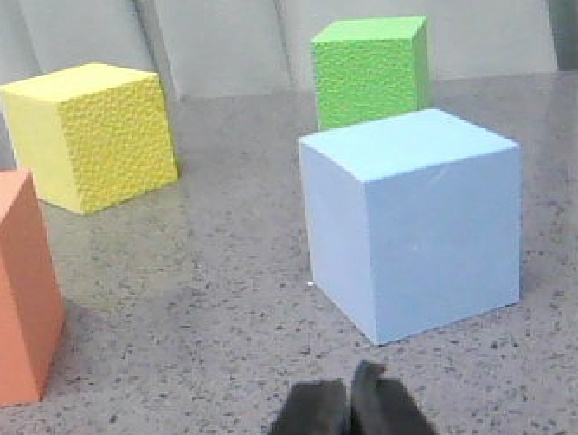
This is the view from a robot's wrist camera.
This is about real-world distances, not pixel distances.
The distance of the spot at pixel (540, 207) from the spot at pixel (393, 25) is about 17.4 cm.
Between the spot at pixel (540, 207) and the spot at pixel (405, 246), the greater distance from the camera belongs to the spot at pixel (540, 207).
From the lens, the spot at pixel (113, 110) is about 44.2 cm away.
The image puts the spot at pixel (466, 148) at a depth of 28.9 cm.
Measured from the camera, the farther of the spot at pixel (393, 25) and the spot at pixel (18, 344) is the spot at pixel (393, 25).
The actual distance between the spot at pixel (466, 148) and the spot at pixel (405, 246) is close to 4.0 cm.
